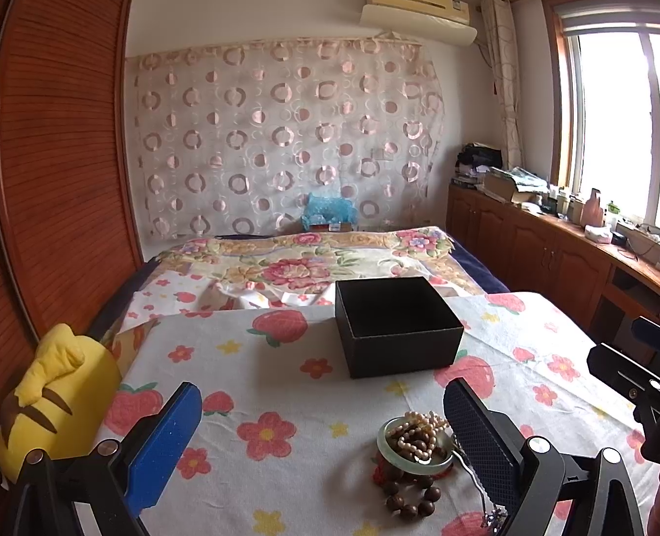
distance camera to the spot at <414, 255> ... 1385 mm.
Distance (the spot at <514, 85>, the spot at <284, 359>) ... 2425 mm.
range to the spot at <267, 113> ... 1873 mm.
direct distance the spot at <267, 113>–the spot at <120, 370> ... 1877 mm.
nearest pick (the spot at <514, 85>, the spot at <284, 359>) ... The spot at <284, 359>.
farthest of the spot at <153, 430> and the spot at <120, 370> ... The spot at <120, 370>.
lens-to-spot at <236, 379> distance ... 310 mm.
